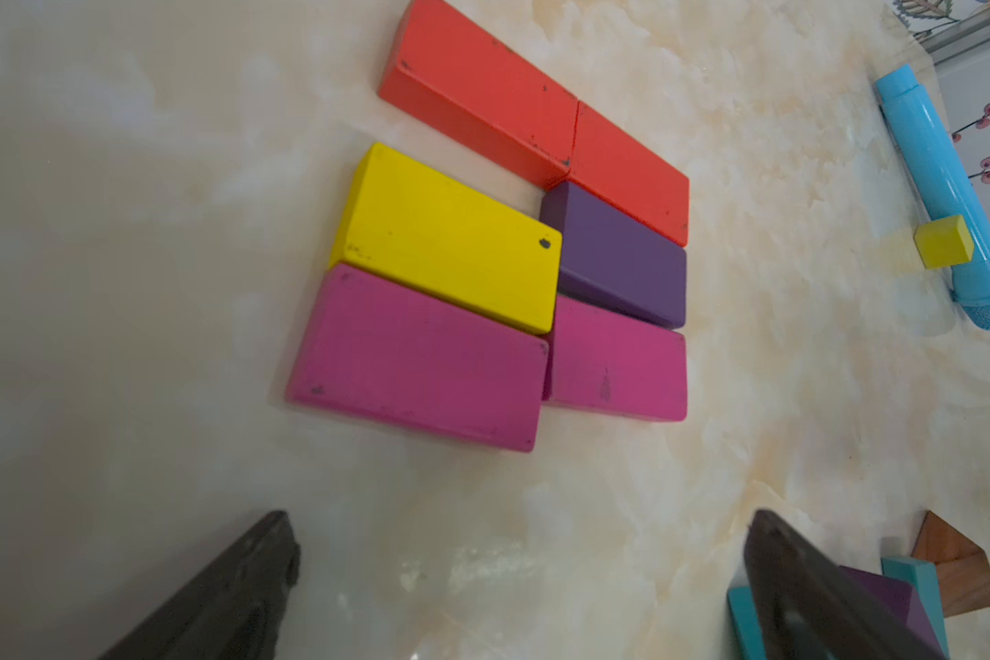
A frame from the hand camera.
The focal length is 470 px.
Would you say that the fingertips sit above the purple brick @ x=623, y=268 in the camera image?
no

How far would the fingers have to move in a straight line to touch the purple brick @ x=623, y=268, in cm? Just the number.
8.6

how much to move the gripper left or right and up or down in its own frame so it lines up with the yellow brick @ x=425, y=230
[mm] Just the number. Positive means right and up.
(-24, 46)

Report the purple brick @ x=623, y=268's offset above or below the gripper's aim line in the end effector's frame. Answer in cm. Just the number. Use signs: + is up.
2.1

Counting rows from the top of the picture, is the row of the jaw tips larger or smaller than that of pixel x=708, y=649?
smaller

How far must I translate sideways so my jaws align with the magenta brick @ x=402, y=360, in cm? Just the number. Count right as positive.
-2.7

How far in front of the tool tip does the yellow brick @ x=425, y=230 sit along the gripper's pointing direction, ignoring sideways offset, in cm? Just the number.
4.5

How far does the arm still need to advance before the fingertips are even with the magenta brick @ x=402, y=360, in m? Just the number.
0.023

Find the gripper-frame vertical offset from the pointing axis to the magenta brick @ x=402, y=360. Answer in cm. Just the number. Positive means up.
2.5

